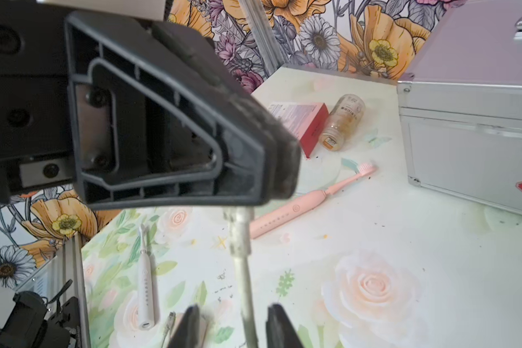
Input: If the pink toothbrush located at (303, 204) stays put and the white toothbrush located at (146, 323) is nudged so they separate, which way is the white toothbrush located at (146, 323) nudged, right or left, as the camera sees it?
Output: left
Input: If someone said the white toothbrush located at (146, 323) is to the right of the pink toothbrush located at (303, 204) in this photo, would they be wrong?
Output: yes
Input: Pushing the silver case located at (499, 97) from its left side in the image, would it travel toward the middle or the edge of the photo?
Output: the edge
